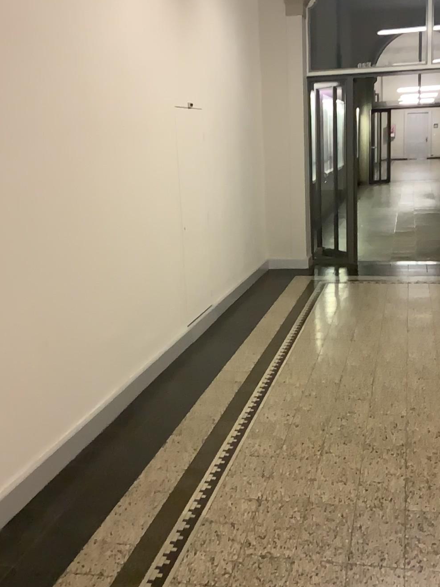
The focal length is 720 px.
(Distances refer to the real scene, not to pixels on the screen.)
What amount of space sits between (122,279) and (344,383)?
1.47m

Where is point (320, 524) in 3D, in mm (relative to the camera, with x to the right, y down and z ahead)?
(397, 906, 2815)

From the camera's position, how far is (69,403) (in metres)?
3.57

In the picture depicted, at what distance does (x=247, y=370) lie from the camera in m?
4.66

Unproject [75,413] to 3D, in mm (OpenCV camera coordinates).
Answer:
(-723, 604, 3657)

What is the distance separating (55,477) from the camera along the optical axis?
3.35 meters

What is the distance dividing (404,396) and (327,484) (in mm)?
1140

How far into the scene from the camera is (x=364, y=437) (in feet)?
11.7

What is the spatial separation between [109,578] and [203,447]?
3.54 feet

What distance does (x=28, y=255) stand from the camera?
3.16 metres

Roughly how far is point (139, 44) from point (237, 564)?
3216 millimetres

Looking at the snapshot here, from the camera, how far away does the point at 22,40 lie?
10.1ft

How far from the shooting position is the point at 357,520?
2821mm

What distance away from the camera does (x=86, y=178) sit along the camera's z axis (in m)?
3.70

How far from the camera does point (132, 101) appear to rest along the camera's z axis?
171 inches

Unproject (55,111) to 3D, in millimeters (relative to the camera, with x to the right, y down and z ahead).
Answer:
(-767, -852, 3366)
